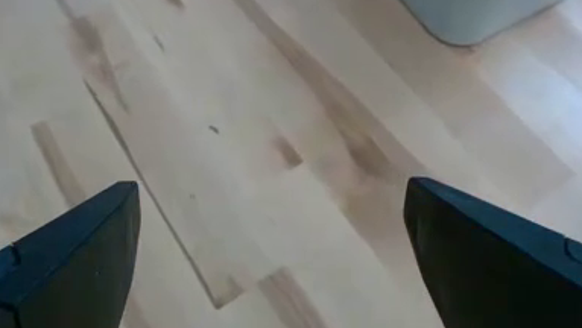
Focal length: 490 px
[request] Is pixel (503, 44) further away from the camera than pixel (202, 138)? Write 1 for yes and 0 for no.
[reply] 1
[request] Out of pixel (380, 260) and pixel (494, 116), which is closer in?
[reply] Pixel (380, 260) sits closer.
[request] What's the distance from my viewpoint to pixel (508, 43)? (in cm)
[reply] Depth: 34.8 cm.
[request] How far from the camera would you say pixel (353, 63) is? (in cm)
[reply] Roughly 33.2 cm.
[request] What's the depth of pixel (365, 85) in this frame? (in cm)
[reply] It's roughly 32.6 cm from the lens.
